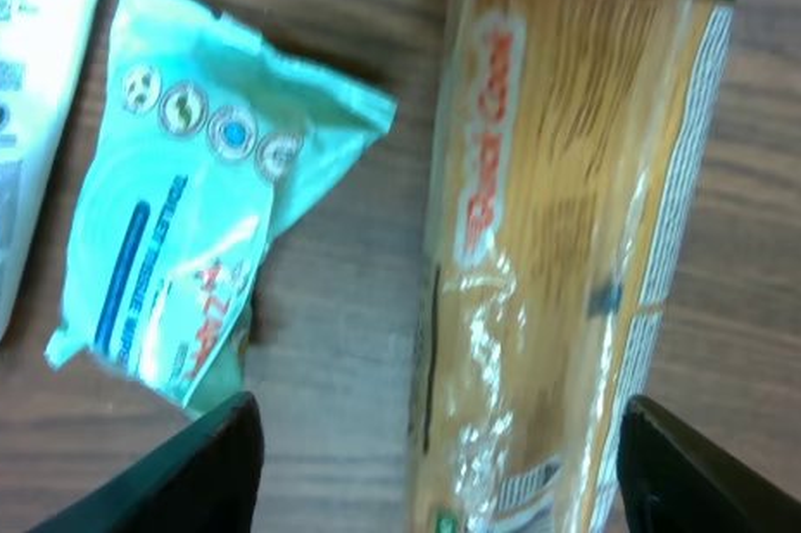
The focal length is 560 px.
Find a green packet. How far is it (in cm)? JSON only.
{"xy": [242, 126], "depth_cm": 14.3}
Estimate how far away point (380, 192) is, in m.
0.18
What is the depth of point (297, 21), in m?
0.16
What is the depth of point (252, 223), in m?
0.15
